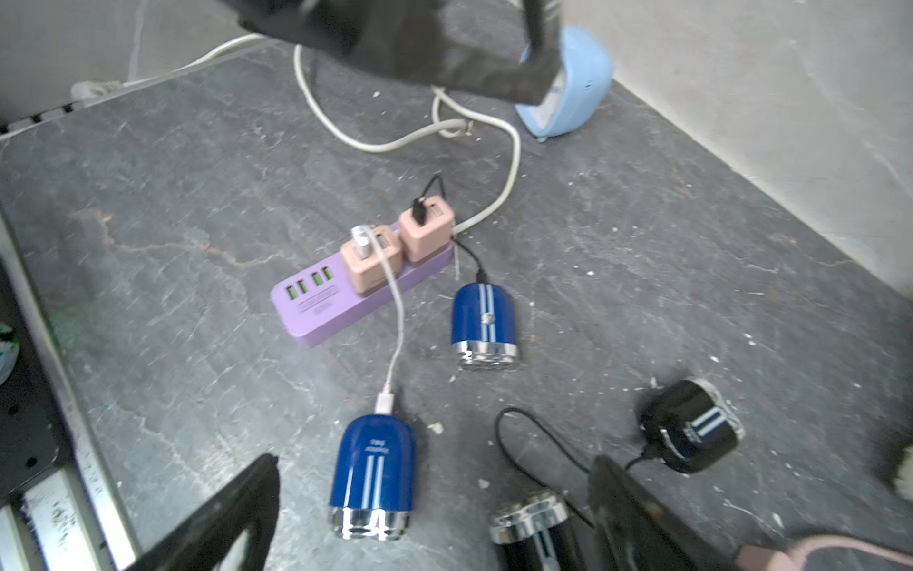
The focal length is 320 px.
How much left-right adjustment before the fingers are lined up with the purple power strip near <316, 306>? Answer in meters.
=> Around 0.099 m left.
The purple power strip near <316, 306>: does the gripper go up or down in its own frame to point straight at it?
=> Move down.
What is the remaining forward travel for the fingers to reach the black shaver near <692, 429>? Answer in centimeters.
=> Close to 11.6 cm.
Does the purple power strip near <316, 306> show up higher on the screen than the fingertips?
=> Yes.
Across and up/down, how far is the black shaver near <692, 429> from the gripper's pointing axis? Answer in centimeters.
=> It's 19.7 cm right and 11.8 cm down in the gripper's frame.
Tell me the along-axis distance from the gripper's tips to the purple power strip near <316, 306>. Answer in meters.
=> Still 0.157 m.
